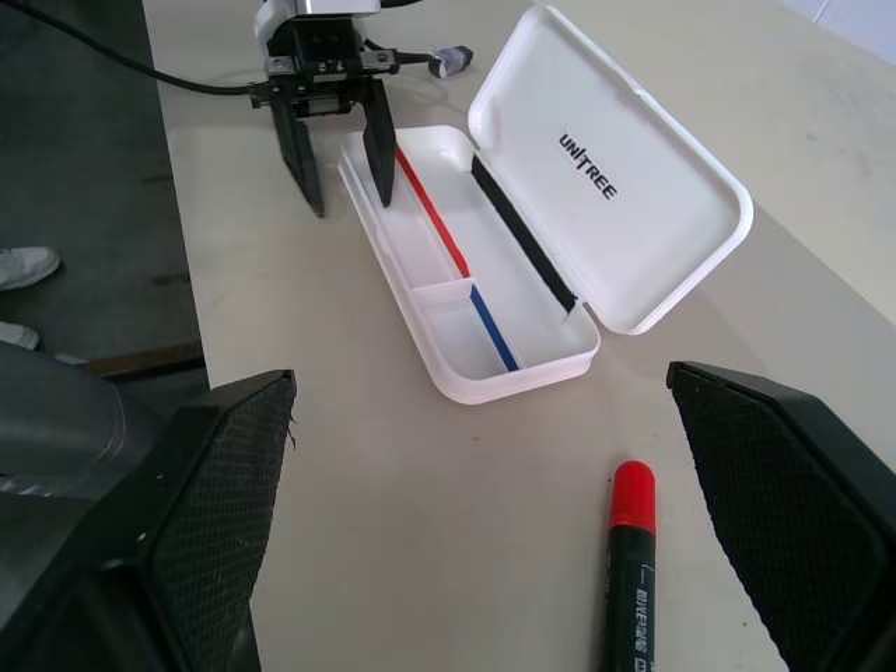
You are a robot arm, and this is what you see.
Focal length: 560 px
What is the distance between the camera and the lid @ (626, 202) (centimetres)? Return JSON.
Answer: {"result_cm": 27.5}
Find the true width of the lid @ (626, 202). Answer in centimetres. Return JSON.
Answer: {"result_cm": 9.2}
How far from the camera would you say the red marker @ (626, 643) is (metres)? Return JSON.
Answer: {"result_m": 0.190}
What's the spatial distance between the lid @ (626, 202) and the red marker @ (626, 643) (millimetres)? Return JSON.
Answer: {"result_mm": 195}
